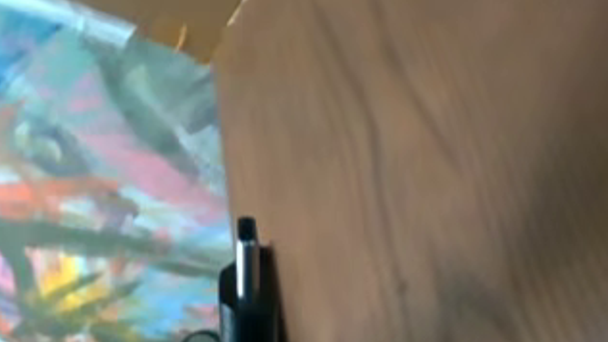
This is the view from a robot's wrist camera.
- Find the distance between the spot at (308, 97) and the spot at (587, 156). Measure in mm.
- approx. 294 millimetres
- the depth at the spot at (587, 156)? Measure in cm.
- approx. 32.4 centimetres
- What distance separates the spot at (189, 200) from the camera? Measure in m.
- approx. 1.071 metres
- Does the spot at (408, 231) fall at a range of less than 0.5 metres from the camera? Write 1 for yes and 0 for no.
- 1
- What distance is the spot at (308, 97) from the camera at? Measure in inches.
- approx. 22.8 inches
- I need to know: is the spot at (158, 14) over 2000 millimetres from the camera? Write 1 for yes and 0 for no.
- 0
